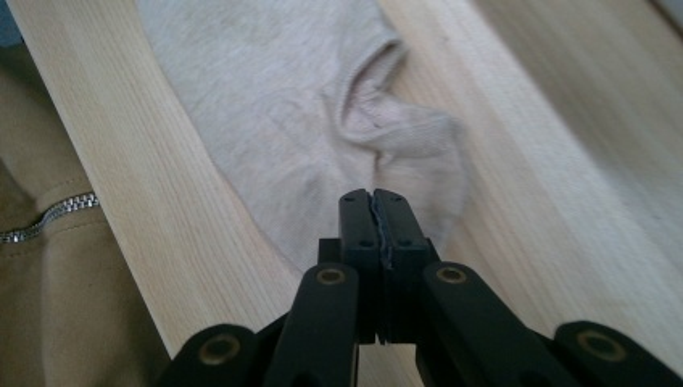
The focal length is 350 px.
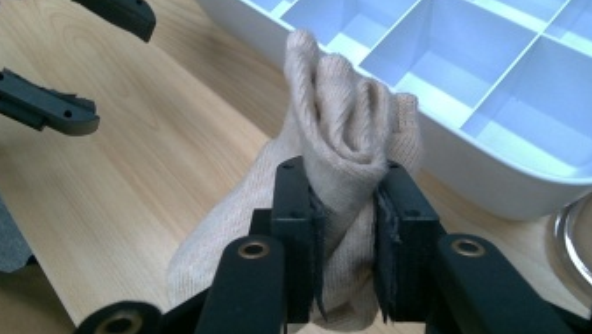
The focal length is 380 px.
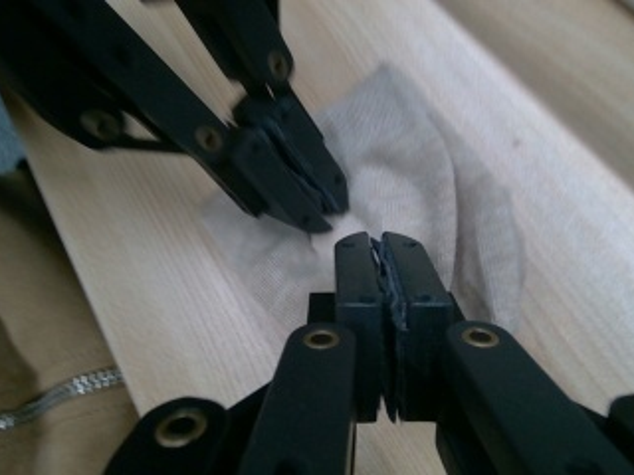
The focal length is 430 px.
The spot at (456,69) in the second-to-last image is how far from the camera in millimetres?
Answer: 244 millimeters
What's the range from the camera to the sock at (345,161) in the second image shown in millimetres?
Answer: 75 millimeters
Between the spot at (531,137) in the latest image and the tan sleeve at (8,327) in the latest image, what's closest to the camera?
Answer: the spot at (531,137) in the latest image
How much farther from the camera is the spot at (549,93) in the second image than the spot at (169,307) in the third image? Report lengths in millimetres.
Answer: 44 millimeters
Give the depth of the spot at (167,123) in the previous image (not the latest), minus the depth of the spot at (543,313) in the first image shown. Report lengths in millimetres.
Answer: 173 millimeters
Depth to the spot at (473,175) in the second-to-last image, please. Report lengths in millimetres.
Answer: 175 millimeters
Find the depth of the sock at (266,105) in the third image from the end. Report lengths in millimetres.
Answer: 143 millimeters
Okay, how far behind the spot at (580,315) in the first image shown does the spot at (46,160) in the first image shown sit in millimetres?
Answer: 52 millimeters
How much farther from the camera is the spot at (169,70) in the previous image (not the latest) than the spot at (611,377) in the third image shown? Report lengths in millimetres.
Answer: 191 millimeters
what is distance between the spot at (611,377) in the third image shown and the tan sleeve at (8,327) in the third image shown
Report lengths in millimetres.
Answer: 216 millimeters
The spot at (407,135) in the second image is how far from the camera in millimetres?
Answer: 98 millimeters
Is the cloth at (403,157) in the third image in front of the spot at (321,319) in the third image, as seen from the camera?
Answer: nope
